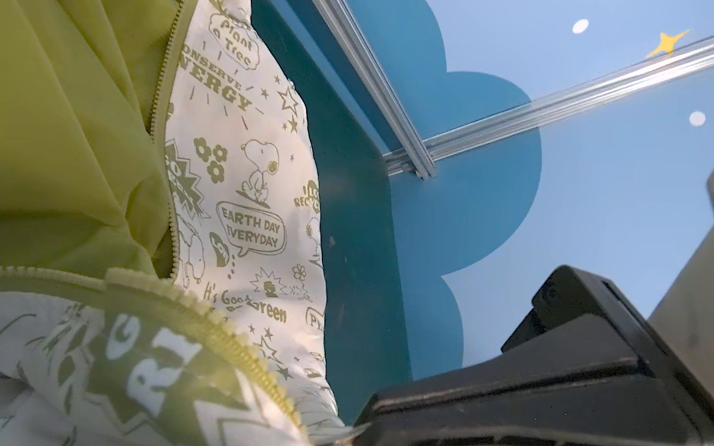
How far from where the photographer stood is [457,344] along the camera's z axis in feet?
2.71

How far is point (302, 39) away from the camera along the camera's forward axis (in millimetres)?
704

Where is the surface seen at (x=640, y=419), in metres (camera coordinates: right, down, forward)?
(0.069, 0.044, 0.094)

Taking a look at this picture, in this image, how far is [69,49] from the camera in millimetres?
246

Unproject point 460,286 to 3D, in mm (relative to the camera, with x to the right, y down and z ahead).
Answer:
(211, 125, 860)

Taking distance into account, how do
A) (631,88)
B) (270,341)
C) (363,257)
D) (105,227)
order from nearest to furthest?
(105,227), (270,341), (363,257), (631,88)

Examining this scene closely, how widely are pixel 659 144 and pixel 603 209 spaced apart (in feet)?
0.47

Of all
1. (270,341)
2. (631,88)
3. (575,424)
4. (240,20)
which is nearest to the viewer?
(575,424)

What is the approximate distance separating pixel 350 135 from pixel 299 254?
0.39 metres

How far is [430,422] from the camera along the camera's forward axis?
0.311ft

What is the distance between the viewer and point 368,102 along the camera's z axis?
842 mm

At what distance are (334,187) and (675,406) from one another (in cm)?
59.0

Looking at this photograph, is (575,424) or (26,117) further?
(26,117)

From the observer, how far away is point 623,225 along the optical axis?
764mm

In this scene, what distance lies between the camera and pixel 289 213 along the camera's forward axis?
0.44 m

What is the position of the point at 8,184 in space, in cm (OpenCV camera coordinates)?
(-14.3, -1.3, 20.1)

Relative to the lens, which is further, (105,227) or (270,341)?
(270,341)

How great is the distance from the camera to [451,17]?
69.8cm

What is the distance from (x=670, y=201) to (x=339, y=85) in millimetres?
606

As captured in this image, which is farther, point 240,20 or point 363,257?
point 363,257

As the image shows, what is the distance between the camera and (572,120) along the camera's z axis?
85.9 cm

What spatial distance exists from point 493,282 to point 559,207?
0.597 ft

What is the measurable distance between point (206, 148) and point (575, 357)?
321mm
